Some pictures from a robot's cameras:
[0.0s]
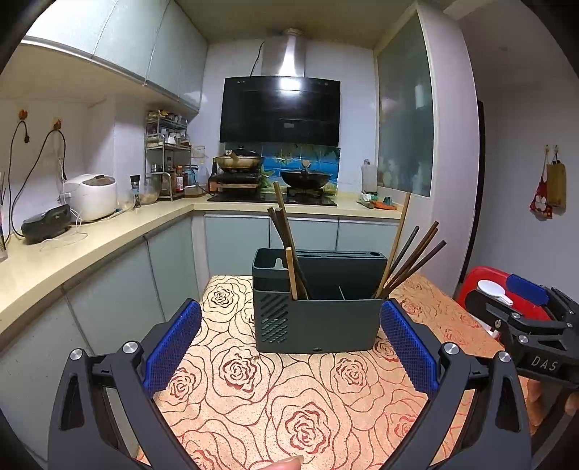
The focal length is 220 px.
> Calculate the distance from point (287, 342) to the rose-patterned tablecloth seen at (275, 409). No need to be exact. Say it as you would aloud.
one hundred seventeen millimetres
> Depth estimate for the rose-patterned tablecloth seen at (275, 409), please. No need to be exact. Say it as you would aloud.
two hundred thirty-five millimetres
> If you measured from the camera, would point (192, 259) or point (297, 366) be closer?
point (297, 366)
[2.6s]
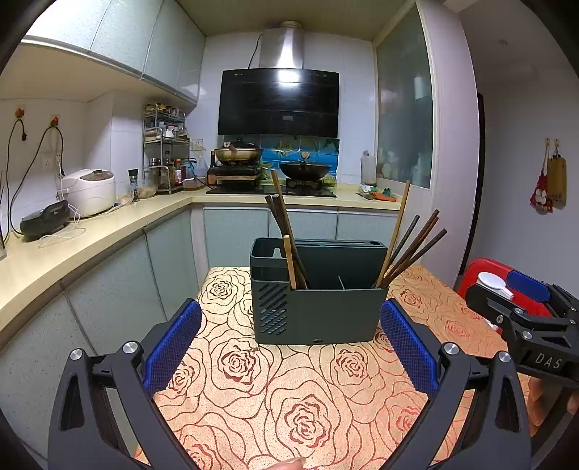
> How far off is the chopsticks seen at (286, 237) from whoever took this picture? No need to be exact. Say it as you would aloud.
two hundred forty-eight millimetres
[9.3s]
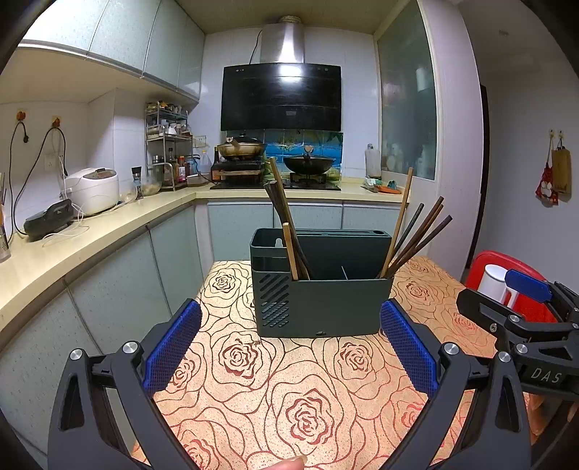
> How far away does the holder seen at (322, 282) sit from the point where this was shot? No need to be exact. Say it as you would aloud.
two hundred ninety-eight millimetres
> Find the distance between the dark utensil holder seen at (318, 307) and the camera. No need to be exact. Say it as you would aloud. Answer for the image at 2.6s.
three hundred fifteen millimetres
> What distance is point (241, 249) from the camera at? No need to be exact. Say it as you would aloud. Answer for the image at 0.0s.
one thousand two hundred nine millimetres
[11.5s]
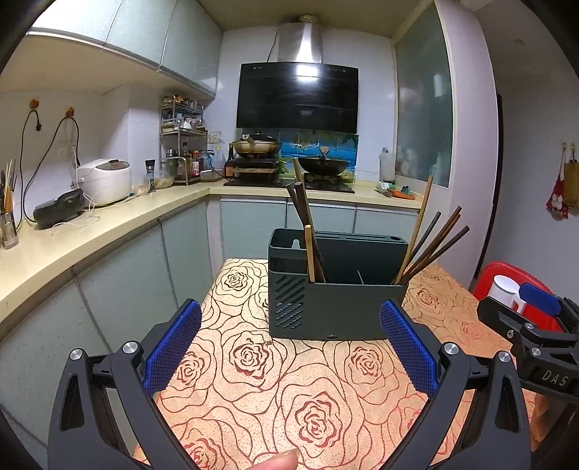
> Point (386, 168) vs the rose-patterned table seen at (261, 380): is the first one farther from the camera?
yes
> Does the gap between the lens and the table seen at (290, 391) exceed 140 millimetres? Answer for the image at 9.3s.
yes
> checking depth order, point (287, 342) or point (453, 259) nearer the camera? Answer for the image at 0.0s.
point (287, 342)
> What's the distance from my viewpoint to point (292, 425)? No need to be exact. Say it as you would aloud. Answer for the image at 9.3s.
one hundred ninety-two millimetres
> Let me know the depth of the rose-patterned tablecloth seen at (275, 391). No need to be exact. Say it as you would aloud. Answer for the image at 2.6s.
two hundred fifty-four millimetres
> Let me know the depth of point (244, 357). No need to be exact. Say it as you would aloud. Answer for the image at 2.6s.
three hundred ten millimetres
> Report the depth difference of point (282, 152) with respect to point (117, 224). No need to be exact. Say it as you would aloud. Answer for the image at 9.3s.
nine hundred ninety-one millimetres
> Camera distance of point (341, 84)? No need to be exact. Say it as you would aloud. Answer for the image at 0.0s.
one thousand three hundred ninety millimetres
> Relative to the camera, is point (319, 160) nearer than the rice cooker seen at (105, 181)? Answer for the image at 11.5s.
no
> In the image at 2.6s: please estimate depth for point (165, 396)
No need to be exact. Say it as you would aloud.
two hundred fourteen millimetres
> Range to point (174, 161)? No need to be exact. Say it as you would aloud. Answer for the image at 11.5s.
one thousand one hundred ninety-seven millimetres
